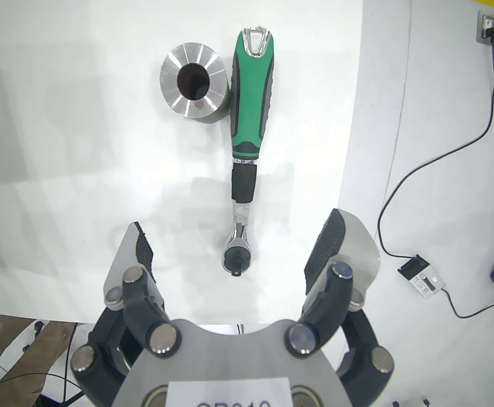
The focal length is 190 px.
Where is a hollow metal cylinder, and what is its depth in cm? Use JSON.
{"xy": [193, 75], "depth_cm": 11.6}
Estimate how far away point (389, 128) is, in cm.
69.6
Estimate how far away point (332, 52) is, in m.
0.137
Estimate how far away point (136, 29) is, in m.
0.130
